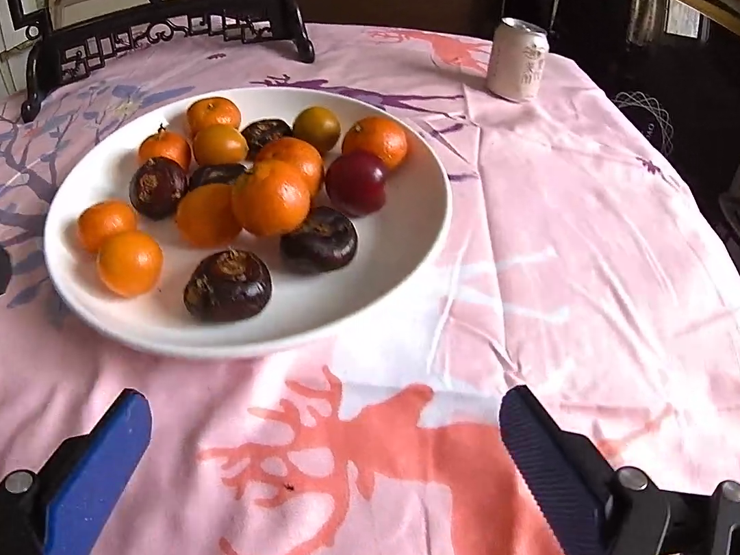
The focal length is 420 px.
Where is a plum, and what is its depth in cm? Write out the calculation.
Location: (356, 181)
Opposite edges: (324, 181), (385, 184)
Apparent size = √((385 − 324)² + (184 − 181)²) = 61 px
Actual size ≈ 3.7 cm
Depth = focal length × actual size ÷ apparent size = 420 × 3.7 ÷ 61 = 25.5 cm
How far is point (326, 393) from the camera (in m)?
0.189
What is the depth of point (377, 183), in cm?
24.0
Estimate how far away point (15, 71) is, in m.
1.055
